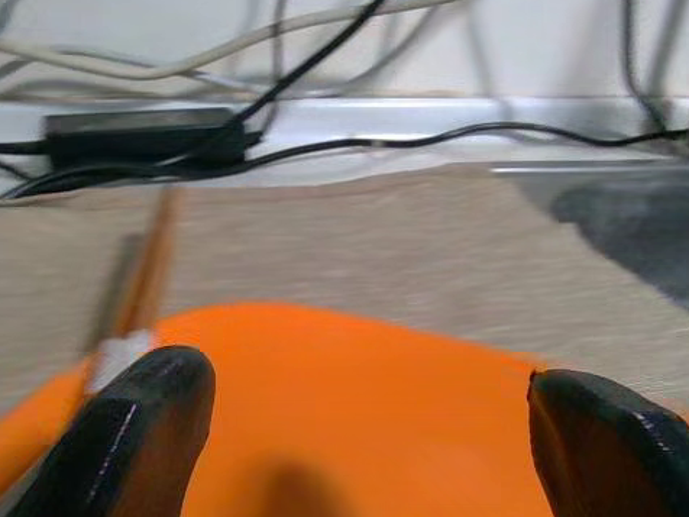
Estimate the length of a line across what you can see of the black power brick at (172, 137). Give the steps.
True size ~ 13.4 cm
Opposite edges: (43, 139), (249, 136)
Size in pixels = sqrt((249 - 43)**2 + (139 - 136)**2) = 206 px
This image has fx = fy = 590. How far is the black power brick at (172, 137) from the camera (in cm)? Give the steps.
Depth = focal length * true size / size in pixels = 590 * 13.4 / 206 = 38.4 cm
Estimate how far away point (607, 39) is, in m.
0.50
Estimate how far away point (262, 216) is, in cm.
33.5
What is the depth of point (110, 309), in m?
0.23
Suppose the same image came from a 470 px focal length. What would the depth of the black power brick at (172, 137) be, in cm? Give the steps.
Depth = focal length * true size / size in pixels = 470 * 13.4 / 206 = 30.6 cm
